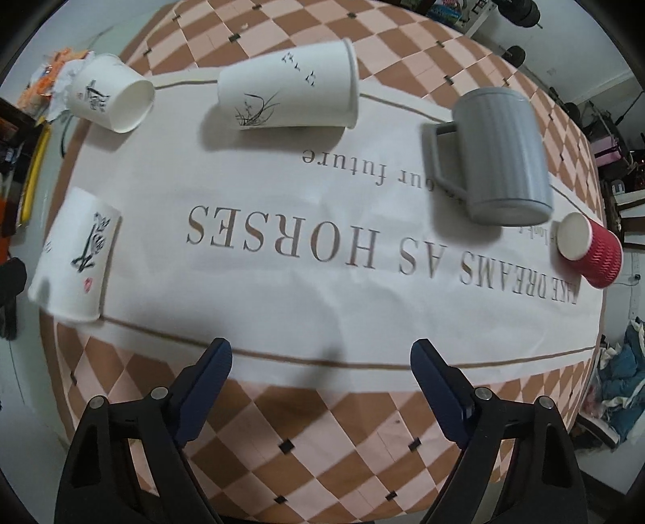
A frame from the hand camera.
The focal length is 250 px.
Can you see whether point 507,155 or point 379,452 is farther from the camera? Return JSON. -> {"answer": "point 379,452"}
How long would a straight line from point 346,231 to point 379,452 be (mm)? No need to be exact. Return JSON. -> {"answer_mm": 199}
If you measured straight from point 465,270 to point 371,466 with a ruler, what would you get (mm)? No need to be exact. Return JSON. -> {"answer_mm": 201}
